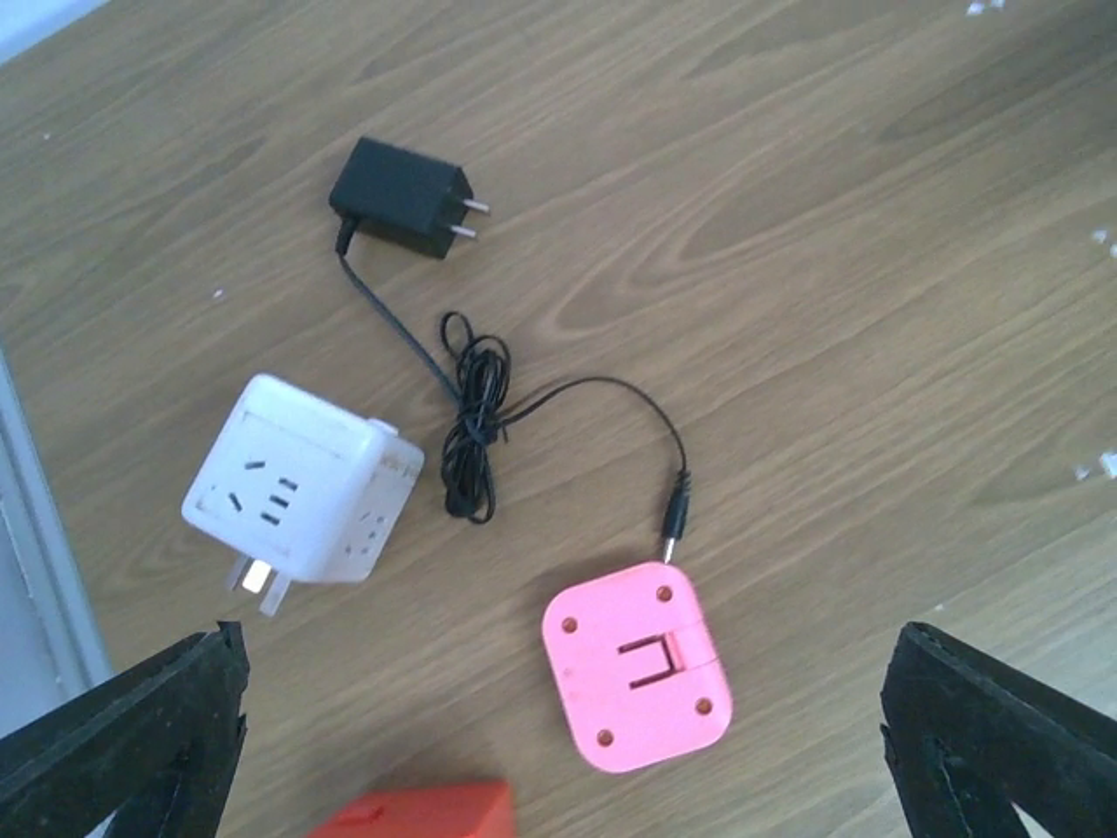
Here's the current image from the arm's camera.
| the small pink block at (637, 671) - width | 2.3 in |
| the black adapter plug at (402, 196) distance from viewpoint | 11.1 in |
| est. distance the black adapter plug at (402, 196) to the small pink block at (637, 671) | 8.2 in |
